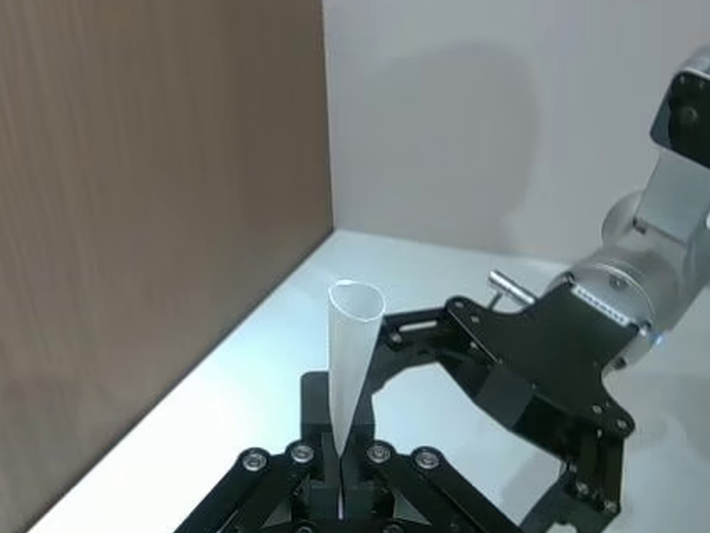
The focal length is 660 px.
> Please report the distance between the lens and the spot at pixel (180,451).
Around 56.0 centimetres.
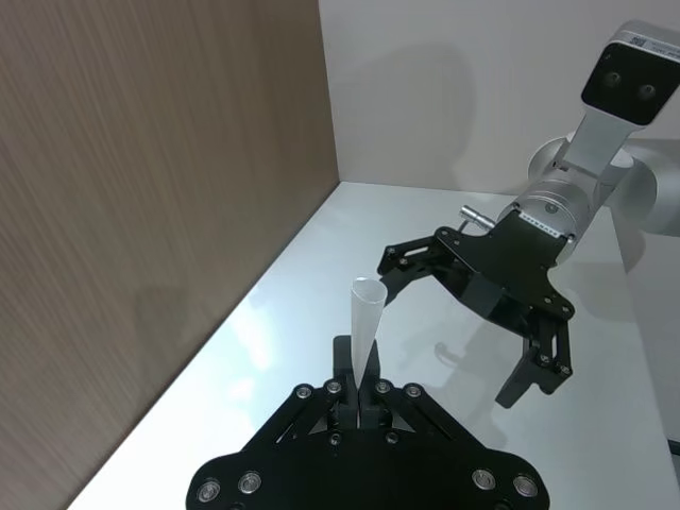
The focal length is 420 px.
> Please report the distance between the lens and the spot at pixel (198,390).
Around 48.6 centimetres.
